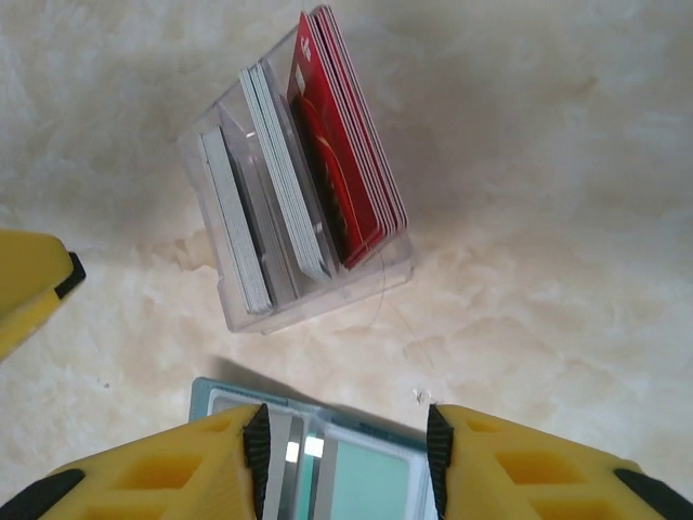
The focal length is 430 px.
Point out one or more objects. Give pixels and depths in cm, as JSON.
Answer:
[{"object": "credit cards", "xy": [347, 163], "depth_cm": 14.8}]

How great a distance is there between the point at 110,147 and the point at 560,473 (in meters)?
0.333

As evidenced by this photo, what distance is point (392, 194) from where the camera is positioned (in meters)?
0.137

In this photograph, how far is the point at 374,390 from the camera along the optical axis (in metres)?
0.216

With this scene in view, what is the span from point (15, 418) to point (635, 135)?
1.519 feet

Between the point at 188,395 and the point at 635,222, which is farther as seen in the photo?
the point at 188,395

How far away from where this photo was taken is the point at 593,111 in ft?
0.579

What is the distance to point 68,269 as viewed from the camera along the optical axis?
153mm

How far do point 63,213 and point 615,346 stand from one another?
1.209 feet

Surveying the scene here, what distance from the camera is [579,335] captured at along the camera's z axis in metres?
0.178

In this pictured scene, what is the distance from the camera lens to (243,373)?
0.822 ft

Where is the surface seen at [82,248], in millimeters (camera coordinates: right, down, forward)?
(-196, -12, 314)

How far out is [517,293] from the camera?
0.617 ft

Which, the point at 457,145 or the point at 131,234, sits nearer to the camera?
the point at 457,145

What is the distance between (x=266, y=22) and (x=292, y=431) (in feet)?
0.761

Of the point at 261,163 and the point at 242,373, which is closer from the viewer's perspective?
the point at 261,163

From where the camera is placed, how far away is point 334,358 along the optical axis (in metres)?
0.226

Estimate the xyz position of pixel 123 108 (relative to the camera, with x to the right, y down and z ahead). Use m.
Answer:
(-0.157, -0.110, 0.297)
